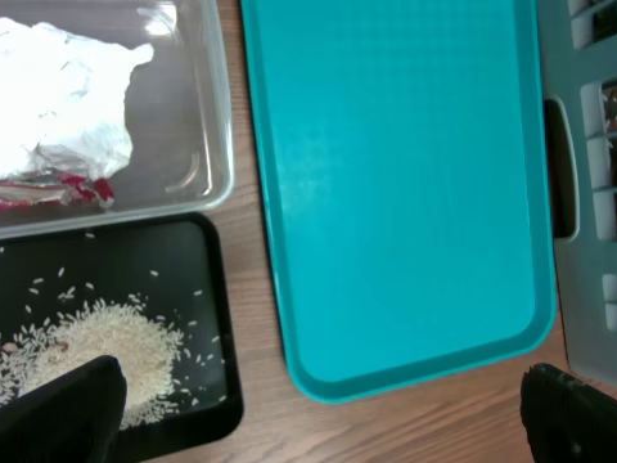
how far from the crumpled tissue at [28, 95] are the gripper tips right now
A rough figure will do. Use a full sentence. The crumpled tissue at [28, 95] lies roughly 30 cm from the fingertips.
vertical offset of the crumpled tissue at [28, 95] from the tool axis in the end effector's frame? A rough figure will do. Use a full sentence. The gripper's vertical error to the crumpled tissue at [28, 95], expressed in its own frame, is 3 cm up.
